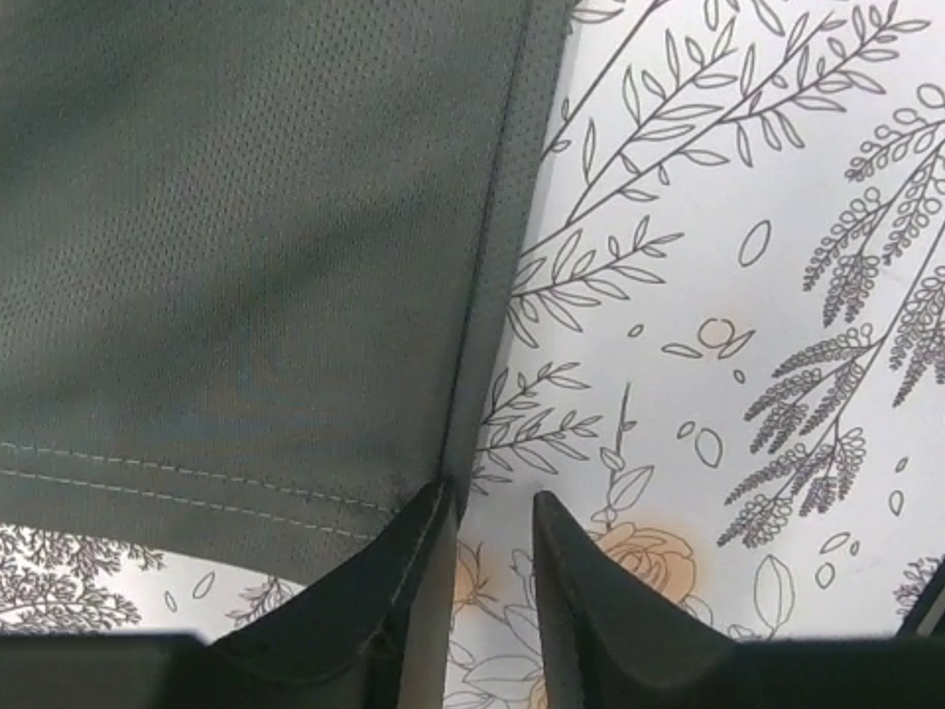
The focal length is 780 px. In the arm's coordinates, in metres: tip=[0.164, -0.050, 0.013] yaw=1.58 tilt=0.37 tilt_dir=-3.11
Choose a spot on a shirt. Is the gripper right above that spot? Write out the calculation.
Shirt: at (197, 205)
Going straight down, the gripper lands at: (489, 494)
Error right in the image ~ -0.046 m
Error up in the image ~ 0.056 m
Image right, in the arm's axes = (cos(yaw), sin(yaw)) = (cos(1.58), sin(1.58)) = (-0.009, 1.000)
Image up, in the arm's axes = (-sin(yaw), cos(yaw)) = (-1.000, -0.009)
Move = error right * image right + error up * image up = -0.046 * (-0.009, 1.000) + 0.056 * (-1.000, -0.009) = (-0.056, -0.047) m
Goal = tip + move = (0.164, -0.050) + (-0.056, -0.047) = (0.108, -0.097) m
Length of the move = sqrt((-0.056)**2 + (-0.047)**2) = 0.073 m
Lined up (within 0.02 m)? 0.073 >= 0.02, so no
